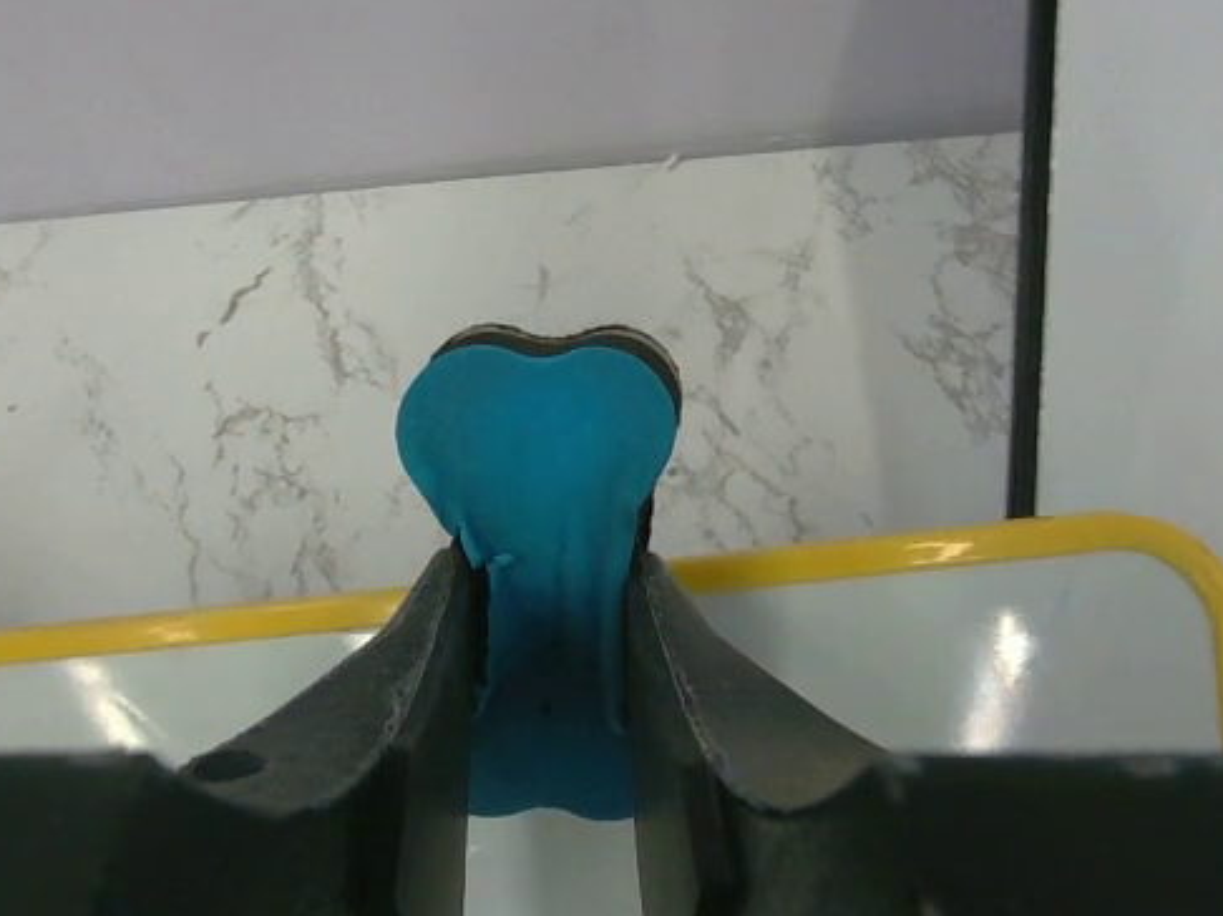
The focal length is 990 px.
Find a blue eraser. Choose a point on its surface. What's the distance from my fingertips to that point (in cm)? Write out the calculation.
Where the fingertips would meet: at (553, 575), depth ~ 14.9 cm
Blue eraser: at (532, 464), depth ~ 12.5 cm
Ahead = object depth - fingertip depth = 12.5 - 14.9 = -2.4 cm
Right of the fingertips ~ -0.2 cm
Down from the fingertips ~ -1.7 cm
Total distance = sqrt(ahead**2 + right**2 + down**2) = sqrt((-2.4)**2 + (-0.2)**2 + (-1.7)**2) = 2.9 cm
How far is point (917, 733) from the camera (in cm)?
15.6
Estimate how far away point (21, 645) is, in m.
0.184
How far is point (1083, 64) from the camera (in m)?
0.209
